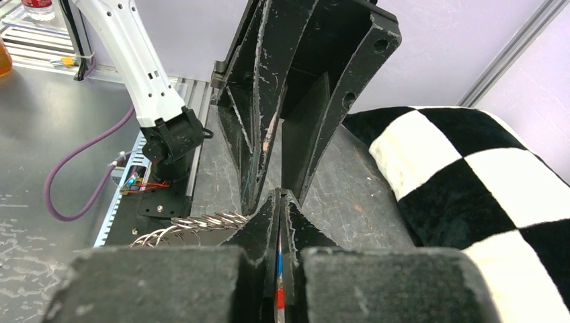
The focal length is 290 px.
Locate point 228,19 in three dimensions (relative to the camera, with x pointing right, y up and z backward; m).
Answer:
(-0.123, 0.321, -0.648)

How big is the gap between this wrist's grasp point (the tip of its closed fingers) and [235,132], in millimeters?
62

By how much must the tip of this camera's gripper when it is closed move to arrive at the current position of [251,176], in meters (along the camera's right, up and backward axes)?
(-0.016, 0.009, -0.016)

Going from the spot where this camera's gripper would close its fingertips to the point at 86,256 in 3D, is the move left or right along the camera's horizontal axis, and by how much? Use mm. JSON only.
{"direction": "left", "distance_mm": 21}

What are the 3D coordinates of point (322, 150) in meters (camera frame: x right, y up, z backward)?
(0.023, 0.007, -0.171)

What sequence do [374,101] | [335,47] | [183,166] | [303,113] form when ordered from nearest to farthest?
[335,47]
[303,113]
[183,166]
[374,101]

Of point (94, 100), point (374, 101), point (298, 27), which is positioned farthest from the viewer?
point (374, 101)

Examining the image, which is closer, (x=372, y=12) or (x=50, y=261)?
(x=372, y=12)

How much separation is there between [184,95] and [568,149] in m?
0.849

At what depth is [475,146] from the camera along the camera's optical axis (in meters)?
0.531

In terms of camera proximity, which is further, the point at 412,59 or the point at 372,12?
the point at 412,59

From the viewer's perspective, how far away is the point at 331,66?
0.541 ft

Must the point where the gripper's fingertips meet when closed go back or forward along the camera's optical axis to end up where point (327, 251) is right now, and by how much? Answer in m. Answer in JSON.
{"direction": "back", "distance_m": 0.116}

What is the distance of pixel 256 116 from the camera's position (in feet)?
0.508

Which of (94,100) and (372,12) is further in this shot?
(94,100)

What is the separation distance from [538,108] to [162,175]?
82.2cm

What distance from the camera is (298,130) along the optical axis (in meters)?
0.186

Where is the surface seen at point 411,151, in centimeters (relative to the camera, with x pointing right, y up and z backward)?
(25.7, 2.2, -58.2)

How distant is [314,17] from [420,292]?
143 millimetres

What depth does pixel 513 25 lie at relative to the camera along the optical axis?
2.235 feet

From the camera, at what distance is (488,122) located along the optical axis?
59.2 cm

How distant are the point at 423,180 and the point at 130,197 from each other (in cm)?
53.6

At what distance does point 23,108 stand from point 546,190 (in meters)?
0.963

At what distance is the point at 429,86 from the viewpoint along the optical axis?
0.802 m

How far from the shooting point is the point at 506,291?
40.3 cm

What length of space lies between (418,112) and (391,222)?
0.778 ft

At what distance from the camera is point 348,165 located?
2.246 feet
